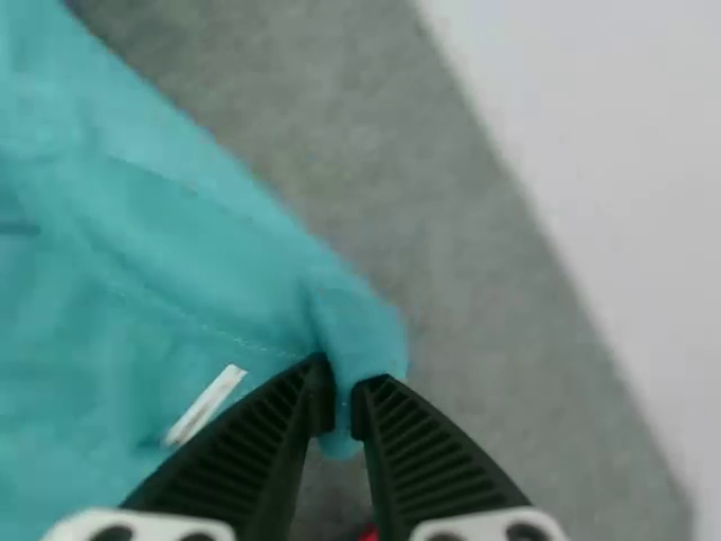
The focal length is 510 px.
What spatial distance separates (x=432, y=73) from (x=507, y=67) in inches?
2.60

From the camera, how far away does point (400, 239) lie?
0.317 meters

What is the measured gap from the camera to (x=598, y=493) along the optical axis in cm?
44.3

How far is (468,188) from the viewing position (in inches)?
14.08

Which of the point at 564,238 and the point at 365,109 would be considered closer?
the point at 365,109

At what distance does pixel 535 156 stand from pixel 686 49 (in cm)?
11.6

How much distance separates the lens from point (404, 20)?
32.9 cm

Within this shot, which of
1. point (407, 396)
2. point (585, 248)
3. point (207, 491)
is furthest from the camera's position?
point (585, 248)

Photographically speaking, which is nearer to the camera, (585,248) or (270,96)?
(270,96)

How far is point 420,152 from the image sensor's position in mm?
332

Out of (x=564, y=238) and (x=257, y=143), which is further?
(x=564, y=238)

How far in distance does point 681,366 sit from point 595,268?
0.384 feet

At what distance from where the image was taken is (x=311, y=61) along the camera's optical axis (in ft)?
0.928

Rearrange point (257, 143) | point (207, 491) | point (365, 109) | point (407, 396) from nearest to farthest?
point (207, 491) < point (407, 396) < point (257, 143) < point (365, 109)

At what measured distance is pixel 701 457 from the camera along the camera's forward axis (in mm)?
486

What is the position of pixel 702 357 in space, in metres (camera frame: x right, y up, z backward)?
(0.275, -0.072, -0.424)

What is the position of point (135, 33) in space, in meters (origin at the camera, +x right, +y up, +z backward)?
(-0.105, 0.106, -0.227)

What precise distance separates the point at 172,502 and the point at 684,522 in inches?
24.15

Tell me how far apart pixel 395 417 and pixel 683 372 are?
1.424 feet

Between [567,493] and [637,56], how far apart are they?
0.329m

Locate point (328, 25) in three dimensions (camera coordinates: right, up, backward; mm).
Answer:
(-25, 140, -291)

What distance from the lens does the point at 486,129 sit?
0.373m

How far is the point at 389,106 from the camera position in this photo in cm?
31.7
